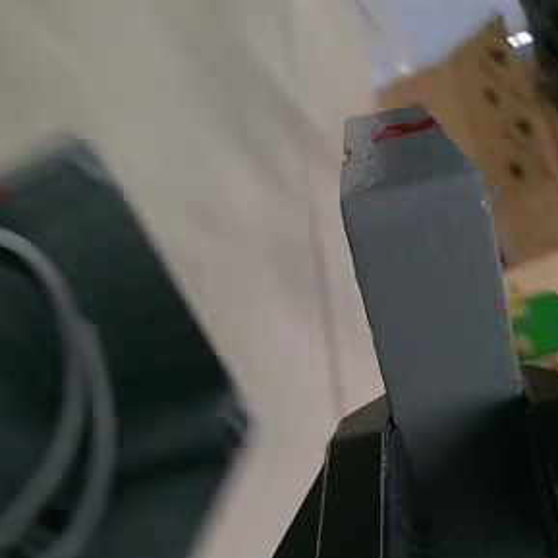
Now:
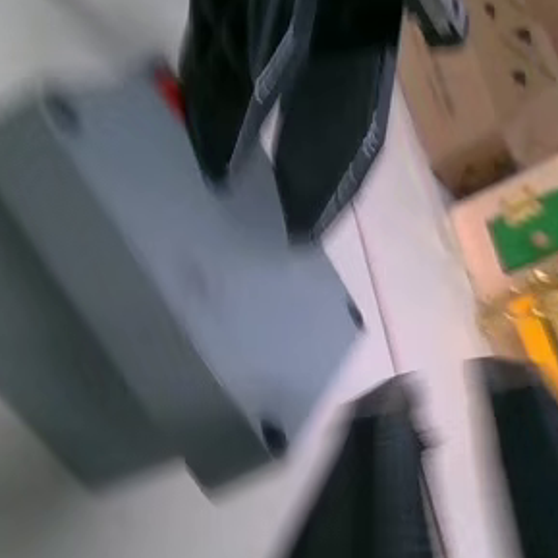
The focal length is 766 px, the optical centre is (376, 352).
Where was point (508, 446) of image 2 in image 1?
on the gripper
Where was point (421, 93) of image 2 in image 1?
hidden
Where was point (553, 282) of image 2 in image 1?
hidden
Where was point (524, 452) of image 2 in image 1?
on the gripper
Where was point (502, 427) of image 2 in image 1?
on the gripper
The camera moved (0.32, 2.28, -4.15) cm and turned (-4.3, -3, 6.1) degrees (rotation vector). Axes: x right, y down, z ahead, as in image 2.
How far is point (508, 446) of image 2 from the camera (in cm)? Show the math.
In image 1: it moves with the camera, so can't triangulate
Depth by eye ≈ 8.5 cm
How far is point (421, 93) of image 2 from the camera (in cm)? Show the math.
In image 1: hidden, so can't triangulate
Depth by eye ≈ 55.5 cm
